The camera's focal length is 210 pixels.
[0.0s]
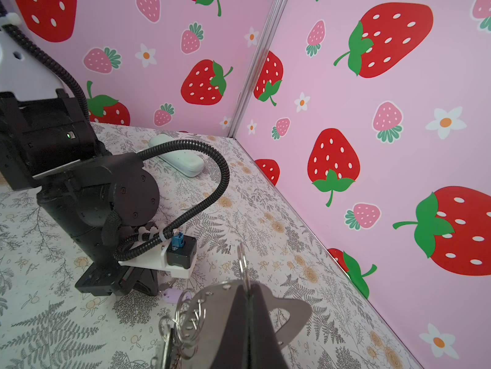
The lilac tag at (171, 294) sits 362 mm from the camera.
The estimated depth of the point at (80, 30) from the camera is 553 mm.
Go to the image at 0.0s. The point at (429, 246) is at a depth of 460 mm.
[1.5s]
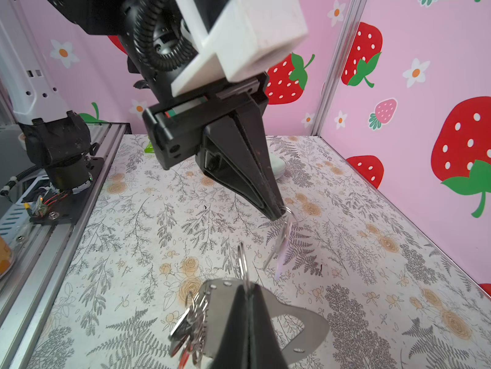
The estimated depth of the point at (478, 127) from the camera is 406 mm.
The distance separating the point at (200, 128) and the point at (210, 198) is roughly 354 mm.
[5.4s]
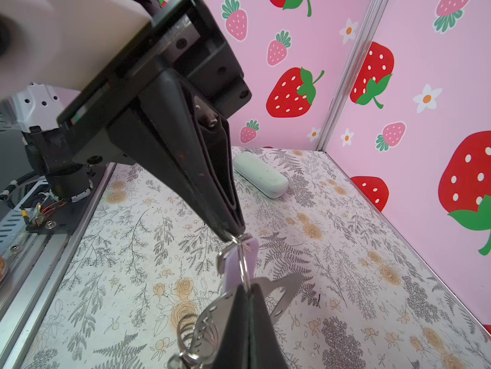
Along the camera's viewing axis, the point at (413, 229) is 529 mm out.
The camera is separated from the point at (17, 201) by 414 mm.
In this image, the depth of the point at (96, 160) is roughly 122 mm.
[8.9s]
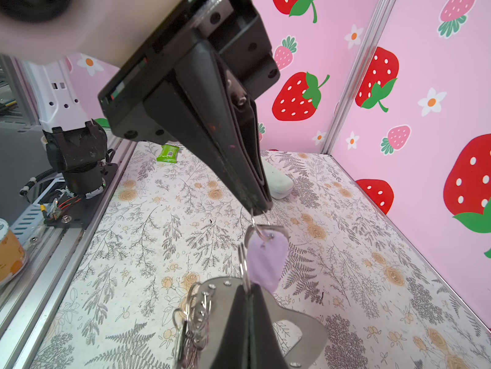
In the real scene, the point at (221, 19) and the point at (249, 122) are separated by 55 mm, point to point.
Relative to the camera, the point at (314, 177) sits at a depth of 681 mm.
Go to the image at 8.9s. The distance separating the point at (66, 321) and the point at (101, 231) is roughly 148 mm.
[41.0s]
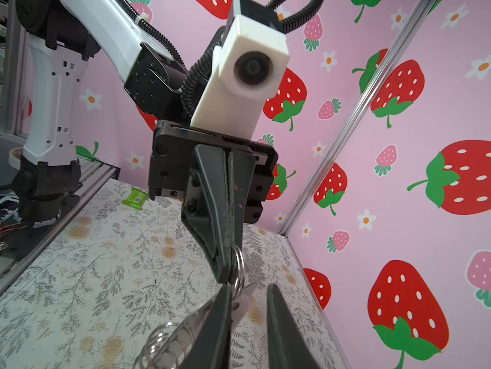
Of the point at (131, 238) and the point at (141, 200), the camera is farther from the point at (141, 200).
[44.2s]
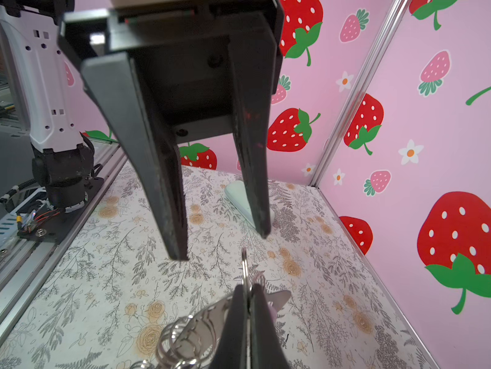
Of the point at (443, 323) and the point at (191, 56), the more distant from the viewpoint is the point at (443, 323).
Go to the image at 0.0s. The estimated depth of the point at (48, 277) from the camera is 315 mm.
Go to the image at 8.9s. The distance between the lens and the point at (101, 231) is 403 mm.
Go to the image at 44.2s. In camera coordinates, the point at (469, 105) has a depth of 427 mm.
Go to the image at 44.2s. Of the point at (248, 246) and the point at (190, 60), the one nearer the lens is the point at (190, 60).
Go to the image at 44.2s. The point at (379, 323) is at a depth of 444 mm.
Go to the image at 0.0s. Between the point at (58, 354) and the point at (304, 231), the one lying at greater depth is the point at (304, 231).
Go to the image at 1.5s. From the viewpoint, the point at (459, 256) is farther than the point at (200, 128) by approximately 308 mm.
